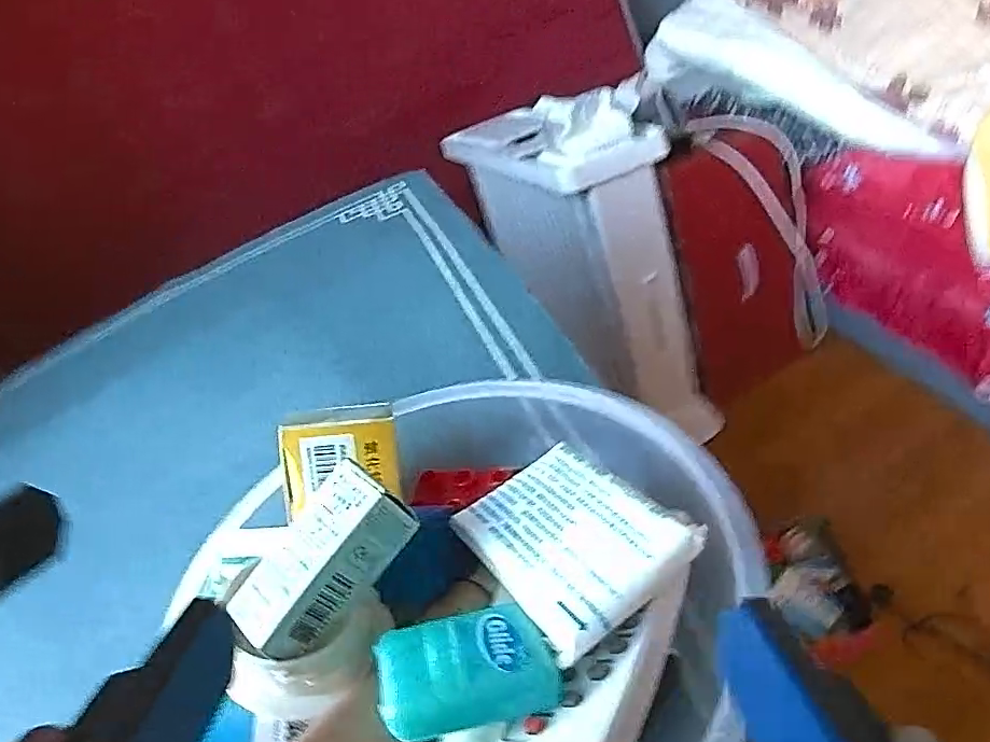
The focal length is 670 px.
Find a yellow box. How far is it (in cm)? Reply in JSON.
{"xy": [318, 438], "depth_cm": 22.9}
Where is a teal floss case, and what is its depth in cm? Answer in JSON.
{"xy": [479, 667], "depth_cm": 16.2}
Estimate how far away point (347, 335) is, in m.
0.442
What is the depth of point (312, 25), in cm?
117.8
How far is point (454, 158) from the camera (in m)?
1.369
